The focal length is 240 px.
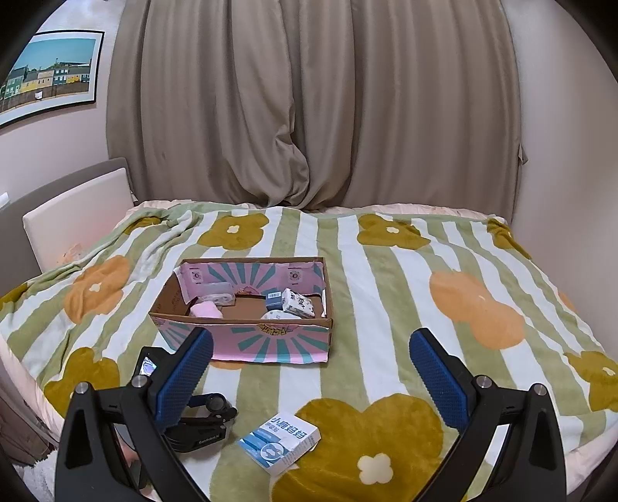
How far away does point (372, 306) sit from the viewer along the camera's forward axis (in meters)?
0.479

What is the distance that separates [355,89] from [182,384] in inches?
42.33

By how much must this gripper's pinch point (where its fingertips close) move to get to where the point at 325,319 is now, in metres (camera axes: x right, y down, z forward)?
(0.022, 0.043, 0.206)

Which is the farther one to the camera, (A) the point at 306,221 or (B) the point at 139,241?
(A) the point at 306,221

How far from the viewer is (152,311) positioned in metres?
0.347

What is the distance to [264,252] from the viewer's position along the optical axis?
2.287 feet

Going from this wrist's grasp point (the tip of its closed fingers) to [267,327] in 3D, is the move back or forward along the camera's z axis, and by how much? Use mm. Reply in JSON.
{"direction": "forward", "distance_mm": 207}

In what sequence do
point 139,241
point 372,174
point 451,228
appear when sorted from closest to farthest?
point 139,241 < point 451,228 < point 372,174

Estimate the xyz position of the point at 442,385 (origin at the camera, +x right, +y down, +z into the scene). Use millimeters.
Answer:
(51, 47, 72)

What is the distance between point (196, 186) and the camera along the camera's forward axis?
3.488 ft

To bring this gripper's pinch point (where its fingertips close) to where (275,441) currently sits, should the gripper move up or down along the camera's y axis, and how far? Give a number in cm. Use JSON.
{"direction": "down", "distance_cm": 17.8}

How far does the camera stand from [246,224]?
33.32 inches

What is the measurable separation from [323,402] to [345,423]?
5.5 cm

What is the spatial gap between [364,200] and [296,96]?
573mm

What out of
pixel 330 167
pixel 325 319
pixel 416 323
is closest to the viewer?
pixel 325 319

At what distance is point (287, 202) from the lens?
1012 millimetres

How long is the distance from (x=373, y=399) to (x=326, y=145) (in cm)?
88.0

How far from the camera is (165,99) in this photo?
0.819 metres

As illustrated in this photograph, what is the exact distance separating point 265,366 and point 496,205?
1.287 meters

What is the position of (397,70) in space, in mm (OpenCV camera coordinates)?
(386, -851, 730)

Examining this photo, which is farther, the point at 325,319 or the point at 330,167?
the point at 330,167

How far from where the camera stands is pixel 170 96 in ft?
2.662

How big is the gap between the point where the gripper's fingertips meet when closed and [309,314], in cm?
32.3

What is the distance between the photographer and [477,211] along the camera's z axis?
3.173ft

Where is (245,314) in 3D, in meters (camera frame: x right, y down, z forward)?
(-0.134, 0.105, 0.479)

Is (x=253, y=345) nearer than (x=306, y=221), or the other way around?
(x=253, y=345)

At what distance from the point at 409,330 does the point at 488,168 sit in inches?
40.49
